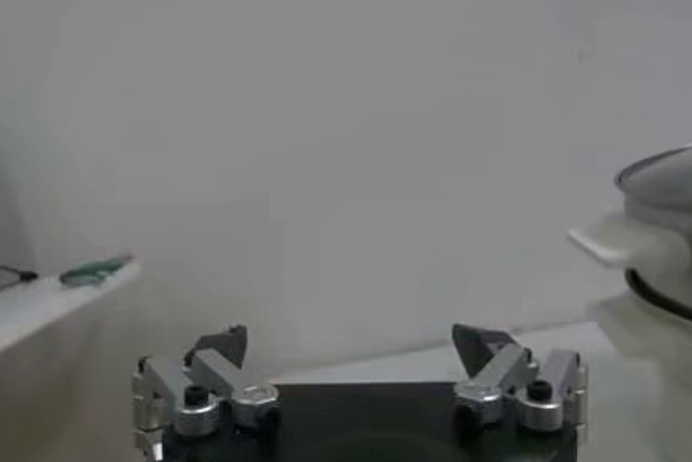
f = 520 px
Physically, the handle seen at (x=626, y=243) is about 7.7 centimeters in length.
